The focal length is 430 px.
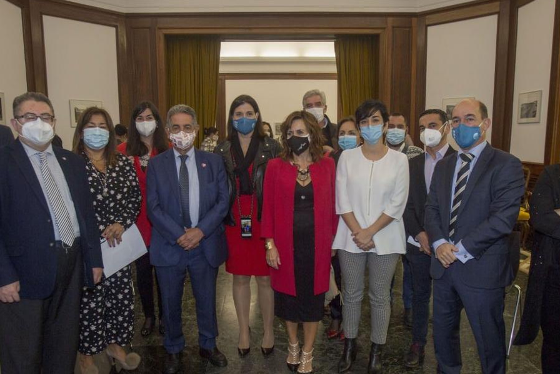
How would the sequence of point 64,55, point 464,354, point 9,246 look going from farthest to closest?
point 64,55 → point 464,354 → point 9,246

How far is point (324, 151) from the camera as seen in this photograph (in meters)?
2.74

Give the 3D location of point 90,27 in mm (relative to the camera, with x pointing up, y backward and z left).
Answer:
(2617, -7131, 3129)

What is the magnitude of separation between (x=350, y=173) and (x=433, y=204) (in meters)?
0.51

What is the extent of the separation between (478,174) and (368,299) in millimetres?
2268

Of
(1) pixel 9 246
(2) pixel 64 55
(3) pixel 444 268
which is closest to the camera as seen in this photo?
(1) pixel 9 246

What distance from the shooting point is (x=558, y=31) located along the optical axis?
18.7 ft

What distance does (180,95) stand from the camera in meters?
8.53

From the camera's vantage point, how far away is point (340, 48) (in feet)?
27.7

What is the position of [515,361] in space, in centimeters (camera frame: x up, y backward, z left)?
(-119, -285, -160)

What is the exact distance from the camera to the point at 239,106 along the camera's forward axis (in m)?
2.83

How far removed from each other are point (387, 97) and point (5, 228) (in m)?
7.05

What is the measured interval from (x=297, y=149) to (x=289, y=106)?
10361mm

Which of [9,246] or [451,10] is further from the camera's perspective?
[451,10]

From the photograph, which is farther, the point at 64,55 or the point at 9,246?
the point at 64,55

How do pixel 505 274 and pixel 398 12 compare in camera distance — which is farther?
pixel 398 12

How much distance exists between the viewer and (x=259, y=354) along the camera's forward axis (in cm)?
298

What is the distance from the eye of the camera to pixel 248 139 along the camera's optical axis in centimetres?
292

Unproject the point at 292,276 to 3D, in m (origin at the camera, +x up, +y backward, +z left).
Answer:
(-0.55, -2.58, -0.08)

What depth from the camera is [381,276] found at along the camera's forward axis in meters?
2.58

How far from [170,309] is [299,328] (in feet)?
3.98

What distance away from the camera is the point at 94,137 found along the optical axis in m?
2.53

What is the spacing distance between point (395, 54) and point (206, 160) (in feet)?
19.9
